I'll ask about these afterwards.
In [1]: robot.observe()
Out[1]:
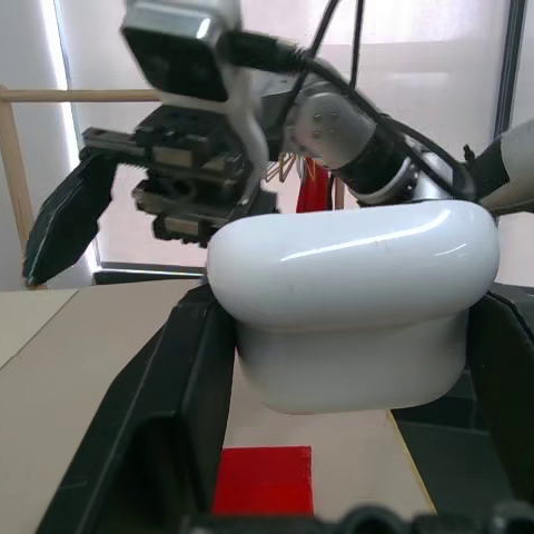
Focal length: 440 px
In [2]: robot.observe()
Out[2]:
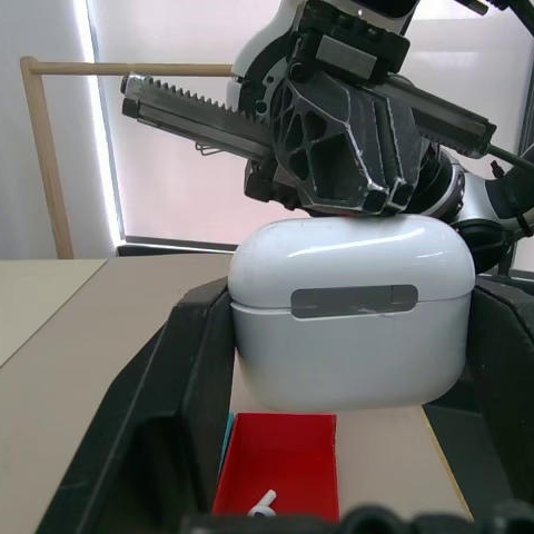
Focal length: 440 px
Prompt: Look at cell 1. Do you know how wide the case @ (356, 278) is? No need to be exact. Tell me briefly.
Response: It measures about 45 millimeters.

